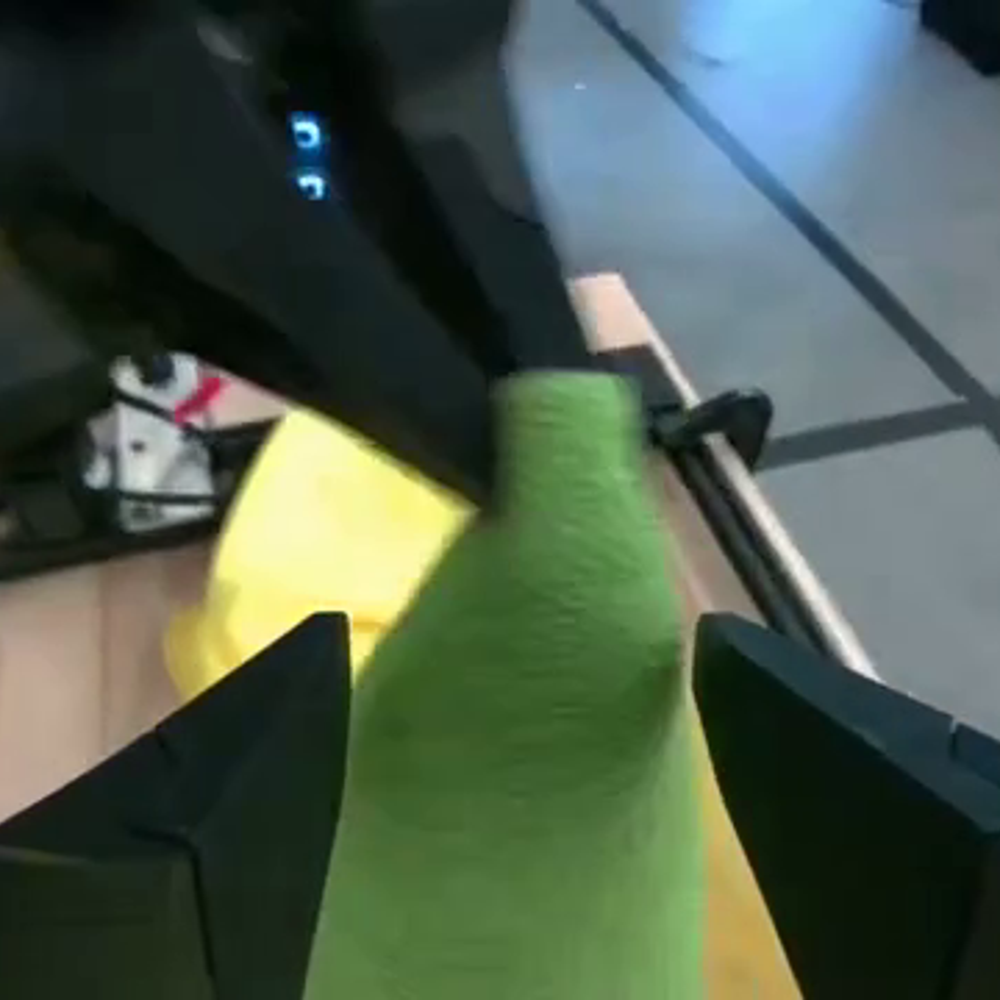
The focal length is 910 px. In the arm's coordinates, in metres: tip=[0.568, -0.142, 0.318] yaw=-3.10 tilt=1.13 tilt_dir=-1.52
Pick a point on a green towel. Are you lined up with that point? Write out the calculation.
Green towel: at (515, 873)
Spot straight below the gripper: (548, 653)
Gap right in the image: about -0.005 m
Gap up in the image: about -0.019 m
Image right, in the arm's axes = (cos(yaw), sin(yaw)) = (cos(-3.10), sin(-3.10)) = (-0.999, -0.042)
Image up, in the arm's axes = (-sin(yaw), cos(yaw)) = (0.042, -0.999)
Move = gap right * image right + gap up * image up = -0.005 * (-0.999, -0.042) + (-0.019) * (0.042, -0.999) = (0.004, 0.019) m
New position = tip + move = (0.568, -0.142) + (0.004, 0.019) = (0.572, -0.123) m
Length of the move = sqrt(0.004^2 + 0.019^2) = 0.019 m
Lined up (within 0.02 m)? 0.019 < 0.02, so yes
